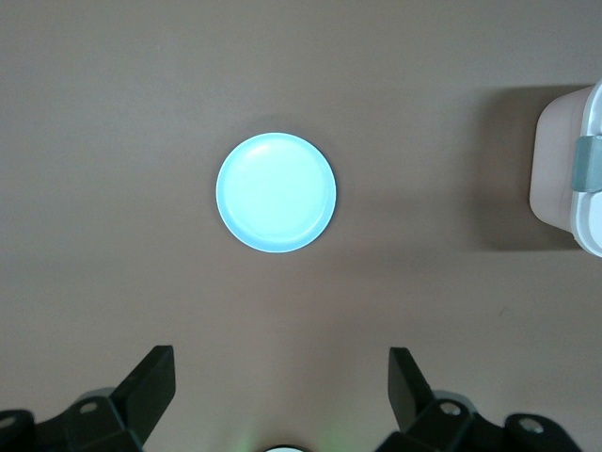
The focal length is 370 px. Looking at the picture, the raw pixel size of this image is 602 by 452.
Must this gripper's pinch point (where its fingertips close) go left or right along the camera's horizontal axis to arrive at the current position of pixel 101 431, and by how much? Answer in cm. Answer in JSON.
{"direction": "left", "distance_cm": 4.2}

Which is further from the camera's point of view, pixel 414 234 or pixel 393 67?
pixel 414 234

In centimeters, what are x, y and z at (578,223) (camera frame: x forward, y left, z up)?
(44.4, -33.8, 0.8)

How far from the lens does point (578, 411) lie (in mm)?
661

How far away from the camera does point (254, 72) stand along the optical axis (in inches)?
21.47

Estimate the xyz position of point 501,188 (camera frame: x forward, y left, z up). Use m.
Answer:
(0.579, -0.316, 0.066)

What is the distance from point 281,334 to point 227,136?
34.3 centimetres

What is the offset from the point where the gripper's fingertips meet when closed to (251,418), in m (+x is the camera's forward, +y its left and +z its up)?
(0.500, 0.086, -0.283)

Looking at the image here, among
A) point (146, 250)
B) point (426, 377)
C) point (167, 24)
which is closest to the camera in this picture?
point (167, 24)

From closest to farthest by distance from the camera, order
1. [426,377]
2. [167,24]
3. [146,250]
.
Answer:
[167,24]
[146,250]
[426,377]

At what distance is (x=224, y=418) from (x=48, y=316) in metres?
0.357

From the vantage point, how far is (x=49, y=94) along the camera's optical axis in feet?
1.809

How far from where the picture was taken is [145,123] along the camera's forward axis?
22.05 inches

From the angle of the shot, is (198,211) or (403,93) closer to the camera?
(403,93)

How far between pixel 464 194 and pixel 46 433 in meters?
0.593

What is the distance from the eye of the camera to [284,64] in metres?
0.543

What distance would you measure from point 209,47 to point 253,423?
640 millimetres

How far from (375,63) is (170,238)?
0.422 m

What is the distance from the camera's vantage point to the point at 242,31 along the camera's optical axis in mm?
534

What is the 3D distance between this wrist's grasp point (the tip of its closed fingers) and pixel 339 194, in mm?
439

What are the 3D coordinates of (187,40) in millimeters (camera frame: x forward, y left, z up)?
(536, 173, 280)

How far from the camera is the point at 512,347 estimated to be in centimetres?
63.5

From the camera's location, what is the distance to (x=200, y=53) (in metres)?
0.540

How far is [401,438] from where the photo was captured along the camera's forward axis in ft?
0.282

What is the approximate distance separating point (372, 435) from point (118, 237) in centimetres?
57.2

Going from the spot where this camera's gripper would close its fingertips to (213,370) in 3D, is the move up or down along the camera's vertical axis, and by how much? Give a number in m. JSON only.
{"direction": "down", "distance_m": 0.187}

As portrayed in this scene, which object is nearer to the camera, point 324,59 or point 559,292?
point 324,59
